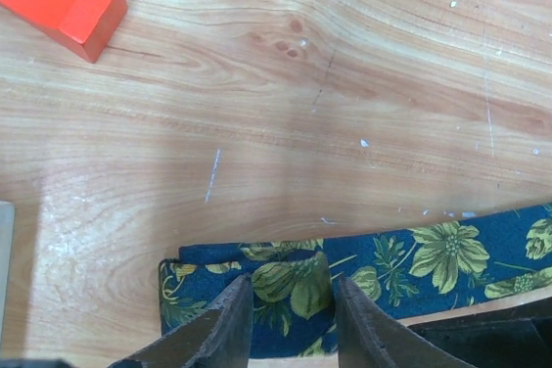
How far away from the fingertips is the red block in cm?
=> The red block lies roughly 11.2cm from the fingertips.
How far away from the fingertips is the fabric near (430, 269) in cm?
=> The fabric lies roughly 8.2cm from the fingertips.
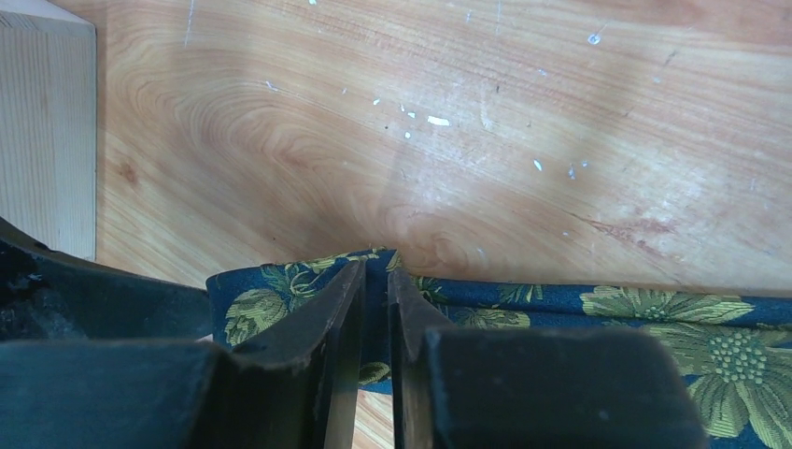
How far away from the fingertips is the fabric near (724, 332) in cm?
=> The fabric lies roughly 11.1cm from the fingertips.
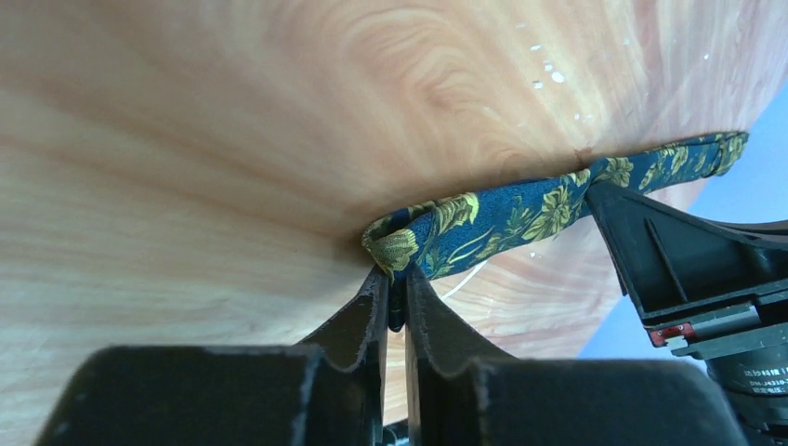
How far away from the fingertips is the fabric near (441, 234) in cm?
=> The fabric lies roughly 2.2cm from the fingertips.
